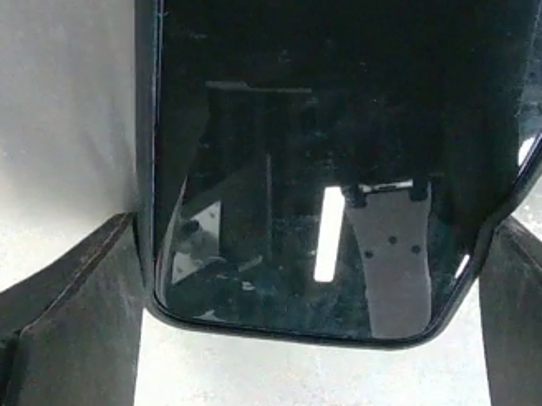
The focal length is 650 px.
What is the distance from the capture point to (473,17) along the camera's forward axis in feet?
0.342

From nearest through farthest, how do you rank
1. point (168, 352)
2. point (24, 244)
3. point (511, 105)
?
1. point (511, 105)
2. point (24, 244)
3. point (168, 352)

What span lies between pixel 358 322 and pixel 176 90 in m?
0.076

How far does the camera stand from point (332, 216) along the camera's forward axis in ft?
0.453

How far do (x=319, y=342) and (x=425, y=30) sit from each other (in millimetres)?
91

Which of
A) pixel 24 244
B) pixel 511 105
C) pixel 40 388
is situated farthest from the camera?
pixel 24 244

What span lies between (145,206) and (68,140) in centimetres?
2.1

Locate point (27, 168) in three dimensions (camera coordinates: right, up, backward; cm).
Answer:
(-5.2, 0.8, -14.1)

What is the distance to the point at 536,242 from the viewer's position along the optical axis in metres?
0.119

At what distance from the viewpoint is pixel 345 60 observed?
0.112 meters

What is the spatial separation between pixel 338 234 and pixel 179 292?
0.138 ft

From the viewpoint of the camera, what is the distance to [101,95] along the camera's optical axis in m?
0.125

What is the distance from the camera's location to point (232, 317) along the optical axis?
162 mm

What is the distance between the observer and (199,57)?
4.48 inches

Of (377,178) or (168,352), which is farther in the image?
(168,352)

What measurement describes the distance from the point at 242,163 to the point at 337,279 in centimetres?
3.9

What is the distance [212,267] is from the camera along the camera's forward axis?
5.93 inches

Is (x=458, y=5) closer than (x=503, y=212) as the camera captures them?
Yes

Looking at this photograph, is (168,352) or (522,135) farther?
(168,352)

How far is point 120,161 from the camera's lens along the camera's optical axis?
138mm

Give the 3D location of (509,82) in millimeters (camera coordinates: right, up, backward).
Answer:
(43, 22, -113)

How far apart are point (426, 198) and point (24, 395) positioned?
0.083m

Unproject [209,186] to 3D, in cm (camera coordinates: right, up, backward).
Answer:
(-1.2, 0.4, -13.5)
